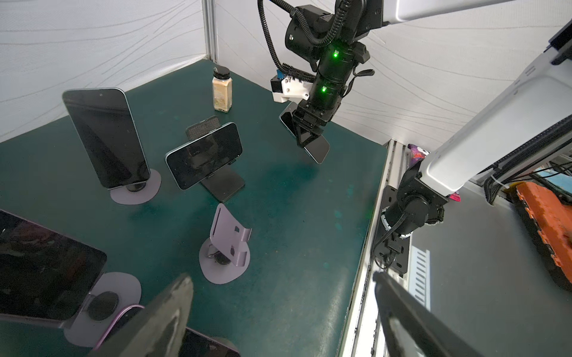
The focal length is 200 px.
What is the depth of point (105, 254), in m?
0.259
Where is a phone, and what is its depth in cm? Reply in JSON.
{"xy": [98, 108], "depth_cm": 28.5}
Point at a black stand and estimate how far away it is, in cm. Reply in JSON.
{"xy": [223, 184], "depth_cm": 43.1}
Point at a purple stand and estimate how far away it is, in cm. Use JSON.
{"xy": [227, 241], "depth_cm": 28.8}
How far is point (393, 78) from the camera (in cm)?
55.6
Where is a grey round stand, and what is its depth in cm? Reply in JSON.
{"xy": [126, 197], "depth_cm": 37.9}
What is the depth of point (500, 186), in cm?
56.3
